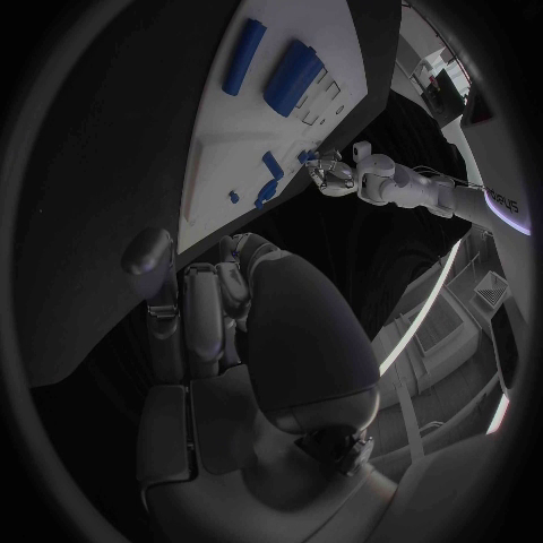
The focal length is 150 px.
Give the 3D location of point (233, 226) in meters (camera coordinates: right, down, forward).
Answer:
(-0.102, -0.108, 0.456)

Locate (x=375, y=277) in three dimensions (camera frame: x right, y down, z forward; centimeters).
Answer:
(79.0, 4.0, 95.4)

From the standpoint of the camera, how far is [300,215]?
0.887 metres

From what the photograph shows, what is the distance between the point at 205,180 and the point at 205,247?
25.6 centimetres

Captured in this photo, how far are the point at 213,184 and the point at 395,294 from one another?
4.746 ft

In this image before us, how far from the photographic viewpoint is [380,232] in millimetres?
848

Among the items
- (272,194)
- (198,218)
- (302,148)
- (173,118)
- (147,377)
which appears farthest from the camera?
(147,377)

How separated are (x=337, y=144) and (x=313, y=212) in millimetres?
413

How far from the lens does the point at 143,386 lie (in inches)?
26.43

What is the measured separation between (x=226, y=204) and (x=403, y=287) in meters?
1.461

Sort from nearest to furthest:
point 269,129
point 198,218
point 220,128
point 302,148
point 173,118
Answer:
point 173,118 → point 220,128 → point 269,129 → point 198,218 → point 302,148

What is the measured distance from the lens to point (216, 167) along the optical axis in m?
0.153

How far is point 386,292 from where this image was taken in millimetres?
1002

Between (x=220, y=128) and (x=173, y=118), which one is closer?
(x=173, y=118)

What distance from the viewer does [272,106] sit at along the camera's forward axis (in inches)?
4.43

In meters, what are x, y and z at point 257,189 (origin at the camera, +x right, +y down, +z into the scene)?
(-0.021, -0.146, 0.325)

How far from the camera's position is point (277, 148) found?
21.2 cm

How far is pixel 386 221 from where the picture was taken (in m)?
0.831

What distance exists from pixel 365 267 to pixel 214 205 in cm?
104.6

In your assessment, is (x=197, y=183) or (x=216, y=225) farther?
(x=216, y=225)

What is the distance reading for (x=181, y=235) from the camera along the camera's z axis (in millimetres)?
236

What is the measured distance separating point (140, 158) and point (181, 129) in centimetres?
4.2
